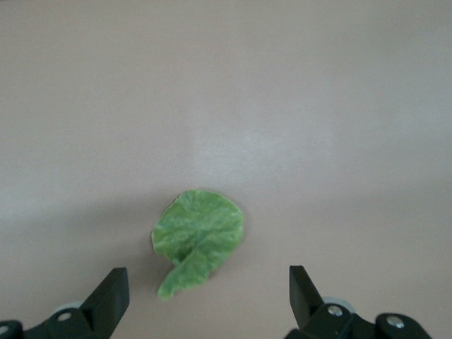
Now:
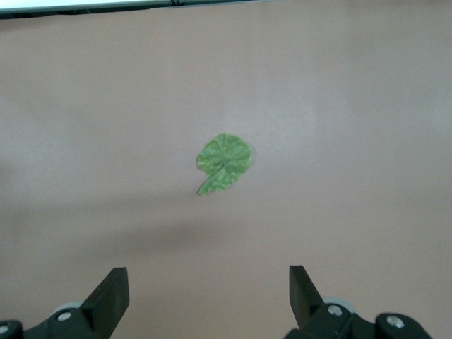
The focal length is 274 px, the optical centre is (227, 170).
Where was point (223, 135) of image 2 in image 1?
[192, 193]
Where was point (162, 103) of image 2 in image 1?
[84, 146]
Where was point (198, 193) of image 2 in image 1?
[156, 294]
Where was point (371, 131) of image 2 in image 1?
[424, 164]
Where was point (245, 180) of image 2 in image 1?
[235, 263]
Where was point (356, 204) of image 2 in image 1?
[414, 281]
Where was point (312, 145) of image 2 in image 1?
[338, 195]
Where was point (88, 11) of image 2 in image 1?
out of view
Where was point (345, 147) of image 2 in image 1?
[387, 192]
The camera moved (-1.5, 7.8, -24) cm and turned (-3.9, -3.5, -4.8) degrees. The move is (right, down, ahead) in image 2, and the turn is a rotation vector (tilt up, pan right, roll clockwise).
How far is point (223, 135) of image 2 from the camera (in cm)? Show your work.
Match in image 1: (192, 193)
Lens distortion: small
Corrected for the turn = (192, 193) rotated by (3.9, 3.5, 4.8) degrees = (208, 172)
Shift in y = 172 − 135 = 37 px
Pixels from centre = 172 − 170 = 2 px
Depth = (focal length × move down − pixels from centre × move ahead) / shift = (274 × 7.8 − 2 × (-24)) / 37 = (2137.2 − (-48)) / 37 = 2185.2 / 37 = 59.1 cm
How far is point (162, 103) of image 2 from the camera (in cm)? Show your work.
Match in image 1: (84, 146)
Lens distortion: small
Corrected for the turn = (84, 146) rotated by (3.9, 3.5, 4.8) degrees = (107, 117)
Shift in x = 107 − 162 = -55 px
Pixels from centre = 107 − 227 = -120 px
Depth = (focal length × move right − pixels from centre × move ahead) / shift = (274 × (-1.5) − (-120) × (-24)) / (-55) = (-411 − 2880) / (-55) = -3291 / (-55) = 59.8 cm
